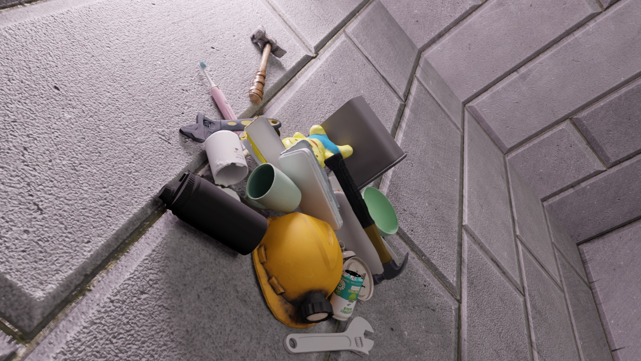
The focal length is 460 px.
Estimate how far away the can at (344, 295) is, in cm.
100.7
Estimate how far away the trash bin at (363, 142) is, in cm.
132.7
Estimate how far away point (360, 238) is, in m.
1.151
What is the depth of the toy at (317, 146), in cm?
122.5
